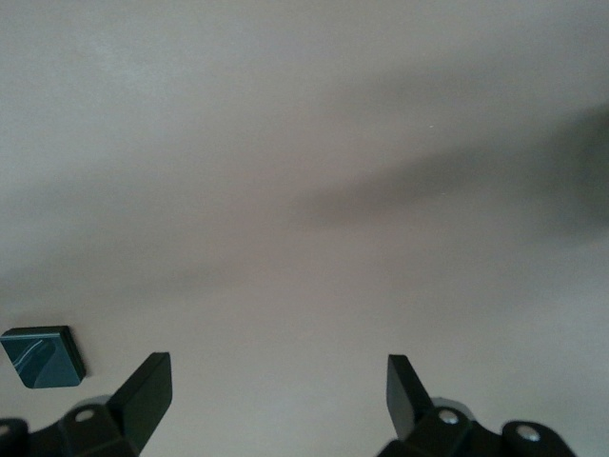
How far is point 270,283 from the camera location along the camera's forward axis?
0.415m

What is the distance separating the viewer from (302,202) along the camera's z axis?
375mm

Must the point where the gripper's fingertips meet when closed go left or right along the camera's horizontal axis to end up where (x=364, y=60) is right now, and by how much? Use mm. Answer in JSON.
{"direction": "right", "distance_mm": 61}

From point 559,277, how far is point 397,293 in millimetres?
184

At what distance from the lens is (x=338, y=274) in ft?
1.346

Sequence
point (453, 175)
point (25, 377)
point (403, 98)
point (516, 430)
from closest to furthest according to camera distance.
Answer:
point (516, 430), point (403, 98), point (453, 175), point (25, 377)

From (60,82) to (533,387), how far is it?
0.642 meters

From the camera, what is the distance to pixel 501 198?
37.3 cm

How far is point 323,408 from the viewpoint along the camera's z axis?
499 mm

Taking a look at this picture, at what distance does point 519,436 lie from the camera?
0.312 ft

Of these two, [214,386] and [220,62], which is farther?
[214,386]

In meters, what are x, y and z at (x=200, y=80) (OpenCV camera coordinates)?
(-0.095, -0.133, 0.326)

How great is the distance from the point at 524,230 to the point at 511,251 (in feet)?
0.087

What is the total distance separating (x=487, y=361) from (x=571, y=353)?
0.105m

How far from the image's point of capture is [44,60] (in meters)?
0.319

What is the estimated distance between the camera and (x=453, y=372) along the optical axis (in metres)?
0.473

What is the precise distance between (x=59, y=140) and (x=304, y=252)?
263 millimetres

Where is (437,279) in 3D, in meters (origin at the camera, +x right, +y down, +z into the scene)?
(0.146, 0.056, 0.413)

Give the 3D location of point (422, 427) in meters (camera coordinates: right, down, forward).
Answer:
(0.032, 0.055, 0.102)

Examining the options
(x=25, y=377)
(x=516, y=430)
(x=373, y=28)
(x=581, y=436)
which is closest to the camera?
(x=516, y=430)

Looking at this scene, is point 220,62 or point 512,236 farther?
point 512,236

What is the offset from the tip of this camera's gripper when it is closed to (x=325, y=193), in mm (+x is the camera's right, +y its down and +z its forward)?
(30, -96, 207)

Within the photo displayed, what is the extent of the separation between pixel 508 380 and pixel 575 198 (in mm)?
252

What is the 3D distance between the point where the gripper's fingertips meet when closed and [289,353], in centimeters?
30.9

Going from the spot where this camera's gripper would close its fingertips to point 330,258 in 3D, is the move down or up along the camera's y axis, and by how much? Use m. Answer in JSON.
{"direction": "up", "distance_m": 0.029}

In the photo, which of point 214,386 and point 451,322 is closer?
point 451,322

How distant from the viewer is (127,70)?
0.322 m
